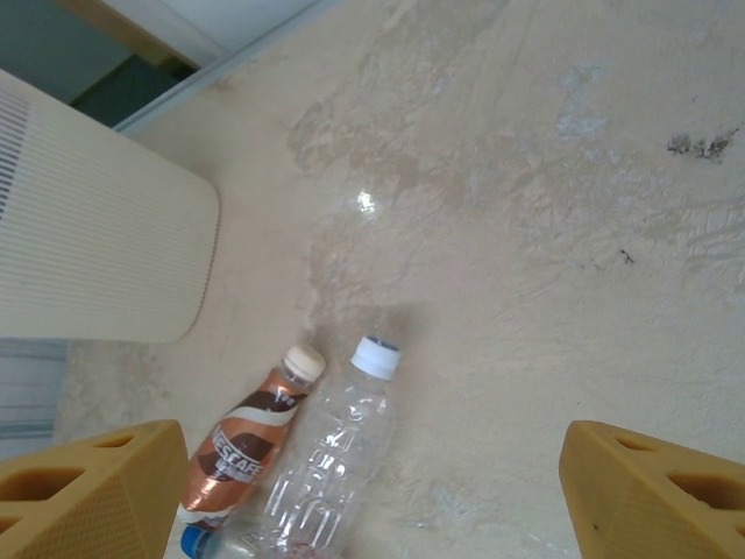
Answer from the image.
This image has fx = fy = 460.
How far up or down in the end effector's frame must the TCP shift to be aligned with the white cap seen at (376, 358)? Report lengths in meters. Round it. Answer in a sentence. The gripper's vertical error to the white cap seen at (376, 358), expressed in its own frame, is 0.12m down.
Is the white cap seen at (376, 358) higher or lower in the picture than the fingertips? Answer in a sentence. In the picture, the white cap seen at (376, 358) appears higher than the fingertips.
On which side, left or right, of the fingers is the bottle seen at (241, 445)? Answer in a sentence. In the photo, the bottle seen at (241, 445) is found to the left of the gripper.
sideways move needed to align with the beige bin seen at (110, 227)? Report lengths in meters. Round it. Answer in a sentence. The lateral shift required before the jaws line up with the beige bin seen at (110, 227) is 0.24m to the left.
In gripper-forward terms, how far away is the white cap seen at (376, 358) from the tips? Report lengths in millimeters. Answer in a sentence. Moving straight along its axis, the tool tip reaches the level of the white cap seen at (376, 358) after 183mm.
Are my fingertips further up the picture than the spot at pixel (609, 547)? Yes.
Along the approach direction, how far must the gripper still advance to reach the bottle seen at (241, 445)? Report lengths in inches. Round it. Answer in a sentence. In the pointing direction, the distance still to close between the jaws and the bottle seen at (241, 445) is 7in.
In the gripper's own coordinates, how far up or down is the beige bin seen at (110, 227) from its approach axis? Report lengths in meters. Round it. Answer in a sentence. The TCP, moving up or down in gripper coordinates to center on the beige bin seen at (110, 227), needs to go 0.07m down.
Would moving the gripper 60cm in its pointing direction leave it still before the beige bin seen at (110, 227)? No
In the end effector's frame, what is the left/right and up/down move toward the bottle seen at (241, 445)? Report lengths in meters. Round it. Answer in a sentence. The in-plane displacement from the gripper axis to the bottle seen at (241, 445) amounts to 0.10m to the left and 0.21m down.
